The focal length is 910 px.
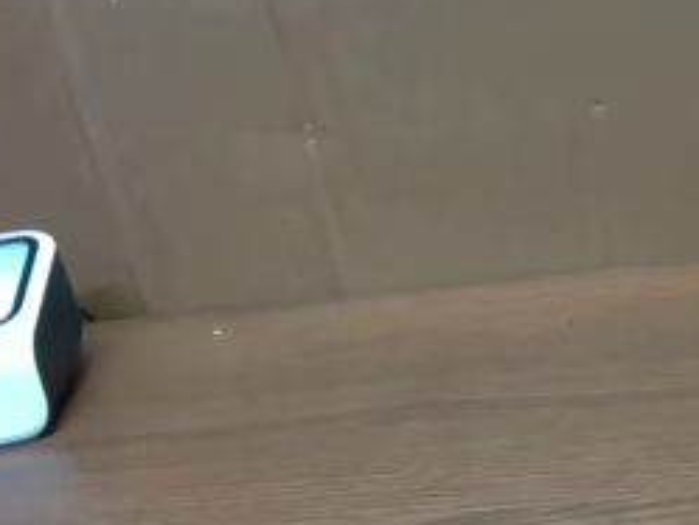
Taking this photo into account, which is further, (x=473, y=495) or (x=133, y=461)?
(x=133, y=461)

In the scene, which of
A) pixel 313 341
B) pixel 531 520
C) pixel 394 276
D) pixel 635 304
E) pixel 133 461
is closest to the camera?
pixel 531 520

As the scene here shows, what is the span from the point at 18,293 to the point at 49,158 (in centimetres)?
13.1

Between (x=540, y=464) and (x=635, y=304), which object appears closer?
(x=540, y=464)

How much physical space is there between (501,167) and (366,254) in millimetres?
116

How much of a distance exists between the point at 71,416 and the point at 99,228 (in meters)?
0.160

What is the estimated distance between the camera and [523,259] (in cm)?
63.9

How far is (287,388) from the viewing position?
1.840 ft

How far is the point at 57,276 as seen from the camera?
2.022 ft

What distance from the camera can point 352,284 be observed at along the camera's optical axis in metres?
0.671

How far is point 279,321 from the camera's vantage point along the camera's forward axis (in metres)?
0.655

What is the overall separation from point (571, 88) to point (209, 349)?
0.971 ft

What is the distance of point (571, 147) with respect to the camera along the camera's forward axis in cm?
60.1

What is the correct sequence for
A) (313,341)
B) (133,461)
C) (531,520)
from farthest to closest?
(313,341), (133,461), (531,520)

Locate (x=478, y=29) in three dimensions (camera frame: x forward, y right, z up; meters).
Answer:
(0.585, 0.084, 0.149)

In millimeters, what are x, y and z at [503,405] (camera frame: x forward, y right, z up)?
(488, 84, -78)

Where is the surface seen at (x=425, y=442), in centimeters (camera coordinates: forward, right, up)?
(47.0, 4.0, -9.3)

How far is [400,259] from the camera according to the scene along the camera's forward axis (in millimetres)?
657

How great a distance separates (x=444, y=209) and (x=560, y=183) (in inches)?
3.21

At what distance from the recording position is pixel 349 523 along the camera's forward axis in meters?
0.421

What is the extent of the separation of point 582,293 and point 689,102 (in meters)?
0.145

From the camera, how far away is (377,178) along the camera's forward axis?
2.090 ft

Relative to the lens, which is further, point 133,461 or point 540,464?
point 133,461
